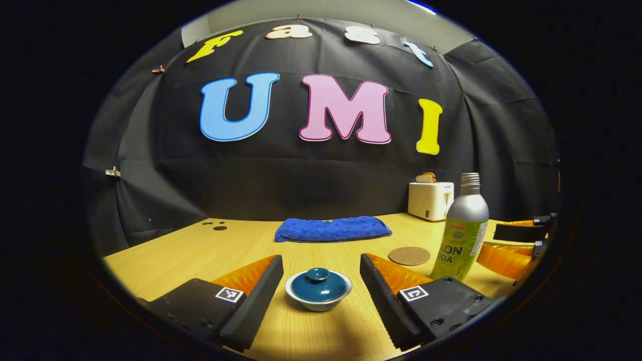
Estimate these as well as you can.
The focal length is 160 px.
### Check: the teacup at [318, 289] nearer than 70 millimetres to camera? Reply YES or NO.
NO.

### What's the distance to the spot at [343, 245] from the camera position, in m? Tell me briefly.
The spot at [343, 245] appears at a camera distance of 0.413 metres.

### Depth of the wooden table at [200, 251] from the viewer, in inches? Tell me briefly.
The distance between the lens and the wooden table at [200, 251] is 11.5 inches.

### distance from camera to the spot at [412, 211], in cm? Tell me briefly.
In camera coordinates, the spot at [412, 211] has a depth of 69.8 centimetres.

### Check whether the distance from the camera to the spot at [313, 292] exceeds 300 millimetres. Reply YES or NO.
NO.

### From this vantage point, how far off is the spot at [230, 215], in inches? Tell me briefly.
The z-distance from the camera to the spot at [230, 215] is 24.2 inches.

